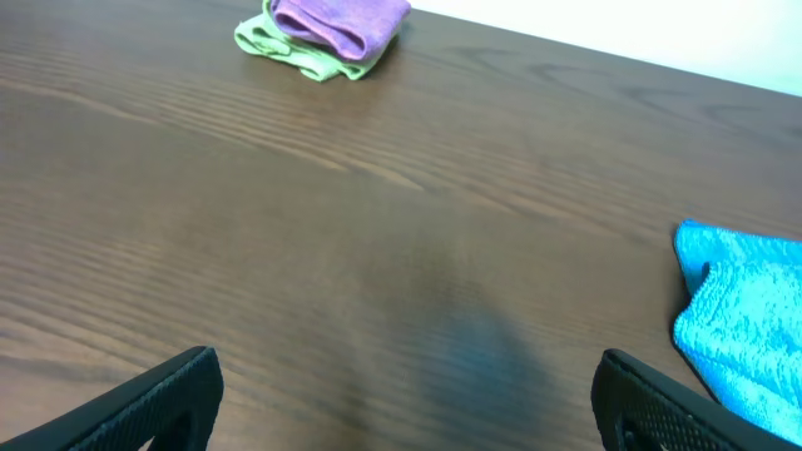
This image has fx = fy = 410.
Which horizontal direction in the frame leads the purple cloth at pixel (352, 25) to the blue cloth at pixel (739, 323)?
right
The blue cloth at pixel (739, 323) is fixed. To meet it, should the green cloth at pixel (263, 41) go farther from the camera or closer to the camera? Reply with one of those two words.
closer
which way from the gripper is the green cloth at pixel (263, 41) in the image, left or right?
left
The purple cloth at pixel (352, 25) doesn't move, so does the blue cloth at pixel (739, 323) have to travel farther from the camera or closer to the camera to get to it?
farther
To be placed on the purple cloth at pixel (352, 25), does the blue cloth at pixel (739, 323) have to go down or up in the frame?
up
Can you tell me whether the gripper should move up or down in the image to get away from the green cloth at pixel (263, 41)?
down
